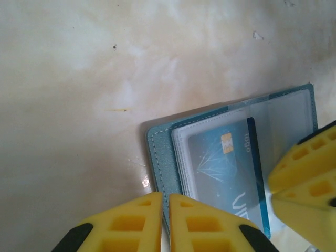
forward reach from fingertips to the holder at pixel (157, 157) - 0.6 inches.
